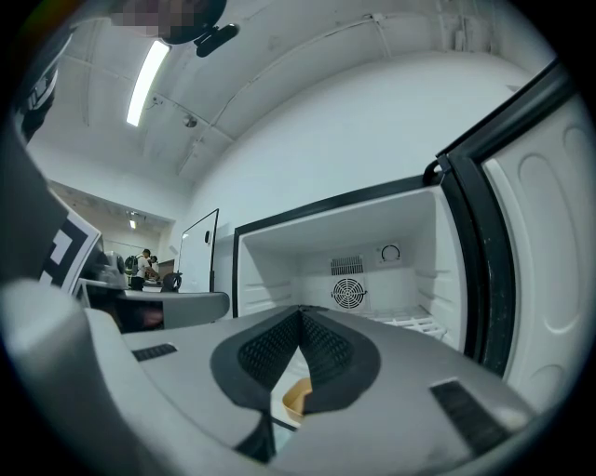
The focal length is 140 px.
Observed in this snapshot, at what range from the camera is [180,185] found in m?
2.48

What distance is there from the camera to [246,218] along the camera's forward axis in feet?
3.82

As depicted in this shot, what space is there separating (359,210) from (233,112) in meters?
2.29

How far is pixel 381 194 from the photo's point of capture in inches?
6.76

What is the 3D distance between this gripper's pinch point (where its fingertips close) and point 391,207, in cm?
18.5

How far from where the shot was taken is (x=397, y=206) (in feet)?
0.57

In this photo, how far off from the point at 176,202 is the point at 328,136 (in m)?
3.26

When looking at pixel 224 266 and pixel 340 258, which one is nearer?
pixel 340 258

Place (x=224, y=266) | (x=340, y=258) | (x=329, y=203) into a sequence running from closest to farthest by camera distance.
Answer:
(x=329, y=203), (x=340, y=258), (x=224, y=266)

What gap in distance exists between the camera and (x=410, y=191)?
0.15 meters

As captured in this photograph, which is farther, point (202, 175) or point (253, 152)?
point (202, 175)

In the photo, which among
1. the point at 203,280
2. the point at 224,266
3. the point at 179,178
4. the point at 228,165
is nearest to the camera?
the point at 203,280

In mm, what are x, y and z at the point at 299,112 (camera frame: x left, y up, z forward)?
(-8, 1245, 1148)

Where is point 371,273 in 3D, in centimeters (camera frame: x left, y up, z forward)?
(-19.0, -10.0, 33.8)

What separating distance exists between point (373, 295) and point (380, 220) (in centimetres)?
21.3

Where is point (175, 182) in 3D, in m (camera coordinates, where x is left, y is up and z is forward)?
(2.702, 1.175, 2.389)

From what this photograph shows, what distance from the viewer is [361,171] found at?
27.38 inches

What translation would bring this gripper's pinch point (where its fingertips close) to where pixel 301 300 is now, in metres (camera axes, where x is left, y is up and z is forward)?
(-0.015, -0.153, 0.316)

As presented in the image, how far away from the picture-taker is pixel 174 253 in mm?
2360

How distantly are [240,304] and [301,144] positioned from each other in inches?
45.54

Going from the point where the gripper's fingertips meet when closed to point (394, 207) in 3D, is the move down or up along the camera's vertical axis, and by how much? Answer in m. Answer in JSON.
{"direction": "up", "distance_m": 0.094}

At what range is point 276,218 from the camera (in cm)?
25.9

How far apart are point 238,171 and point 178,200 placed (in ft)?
7.14

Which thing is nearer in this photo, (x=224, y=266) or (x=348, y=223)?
(x=348, y=223)

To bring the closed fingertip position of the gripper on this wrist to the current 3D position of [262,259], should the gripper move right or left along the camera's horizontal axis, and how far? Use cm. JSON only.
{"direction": "left", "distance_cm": 8.6}

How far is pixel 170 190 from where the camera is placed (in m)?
2.32

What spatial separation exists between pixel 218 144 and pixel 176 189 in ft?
4.96
